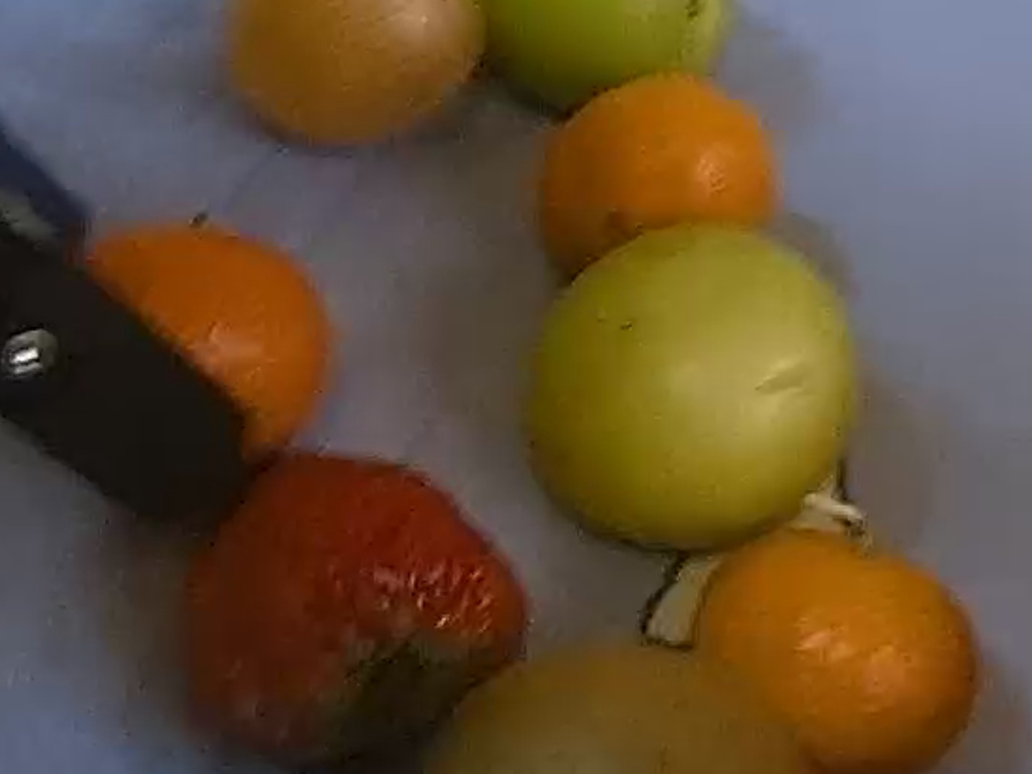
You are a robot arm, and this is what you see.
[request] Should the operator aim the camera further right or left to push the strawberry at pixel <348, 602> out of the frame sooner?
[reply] right
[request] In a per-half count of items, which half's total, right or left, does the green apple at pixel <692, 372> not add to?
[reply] left
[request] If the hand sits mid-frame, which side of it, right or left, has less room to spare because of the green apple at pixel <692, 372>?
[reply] right
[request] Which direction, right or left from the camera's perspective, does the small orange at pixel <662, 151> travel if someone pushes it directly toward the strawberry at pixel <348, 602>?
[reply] left
